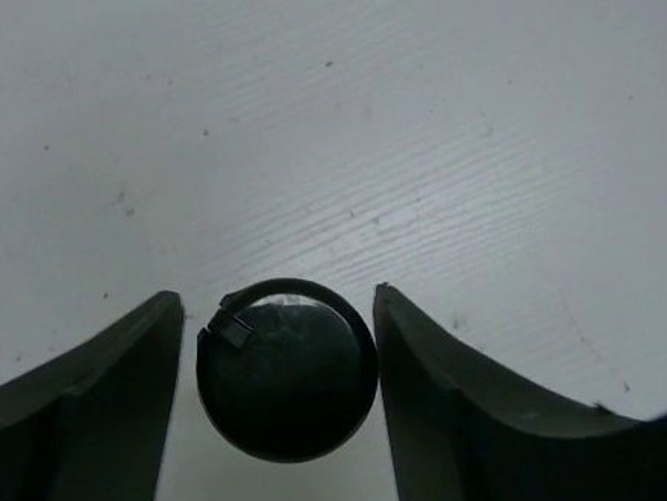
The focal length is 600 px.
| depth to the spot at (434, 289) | 24.2 centimeters. |
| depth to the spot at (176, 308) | 14.0 centimeters. |
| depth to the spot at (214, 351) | 13.1 centimeters. |
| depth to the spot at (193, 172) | 24.9 centimeters. |
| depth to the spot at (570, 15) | 26.2 centimeters. |
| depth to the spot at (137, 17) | 26.0 centimeters. |
